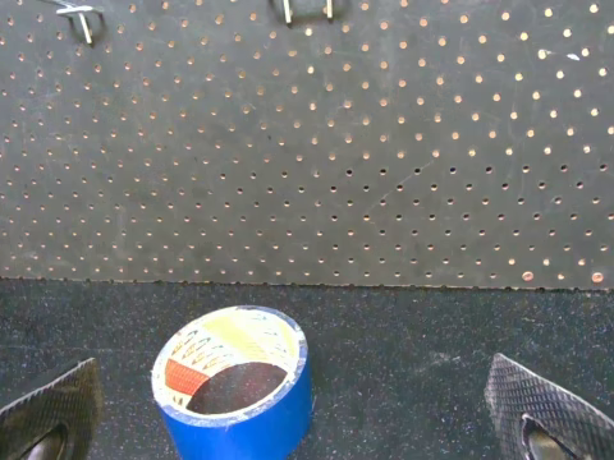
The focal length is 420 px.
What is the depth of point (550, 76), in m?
0.27
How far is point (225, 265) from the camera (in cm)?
38.0
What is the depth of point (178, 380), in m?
0.26
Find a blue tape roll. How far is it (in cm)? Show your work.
Location: (255, 433)
Opposite edges: (152, 383), (308, 383)
Span in the image = 308 − 152 = 156 px
Physical span ≈ 8.7 cm
Depth = focal length × physical span ÷ span in the image = 420 × 8.7 ÷ 156 = 23.4 cm
